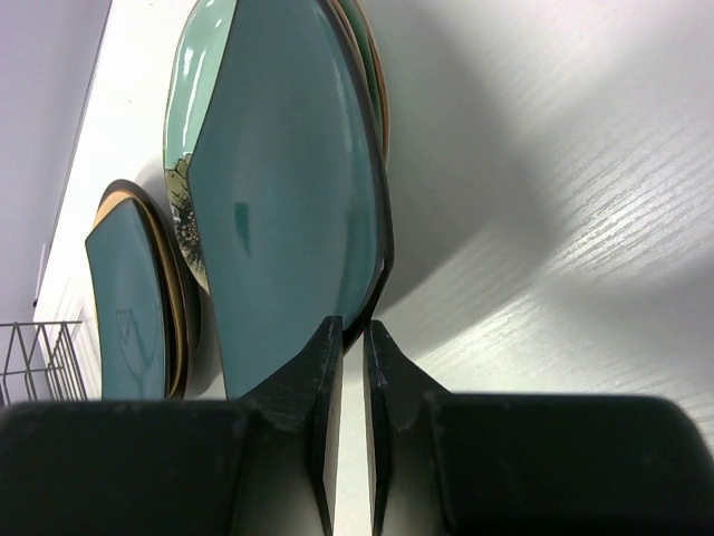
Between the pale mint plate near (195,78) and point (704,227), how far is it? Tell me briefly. Approximately 28.2 cm.
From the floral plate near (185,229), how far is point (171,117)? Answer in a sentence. I get 7.7 cm.
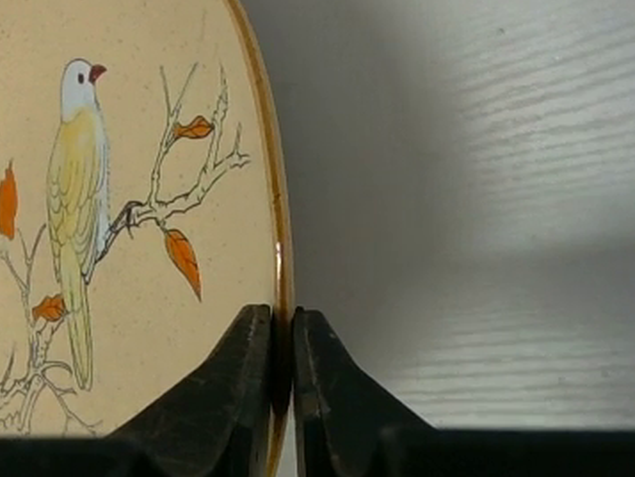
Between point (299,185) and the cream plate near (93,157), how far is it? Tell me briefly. Approximately 6.3 cm.
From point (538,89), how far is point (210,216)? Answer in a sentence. I get 9.0 cm.
